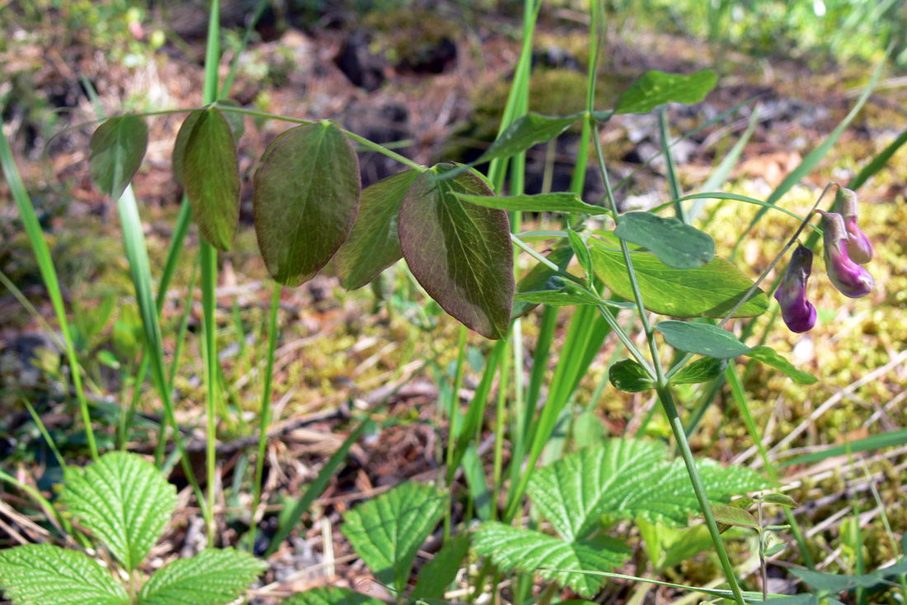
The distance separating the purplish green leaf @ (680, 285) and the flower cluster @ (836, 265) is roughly 1 inch.
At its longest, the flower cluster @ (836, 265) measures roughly 1 inch.
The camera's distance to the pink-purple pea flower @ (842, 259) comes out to 5 inches.
